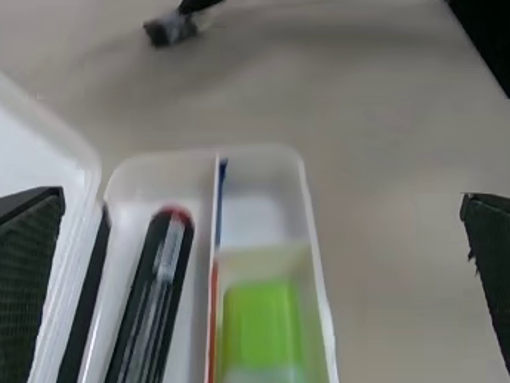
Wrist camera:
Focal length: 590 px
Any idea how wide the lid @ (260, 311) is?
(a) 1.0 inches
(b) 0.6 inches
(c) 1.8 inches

(a) 1.0 inches

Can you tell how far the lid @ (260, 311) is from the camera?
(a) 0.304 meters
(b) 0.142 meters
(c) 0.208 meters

(c) 0.208 meters

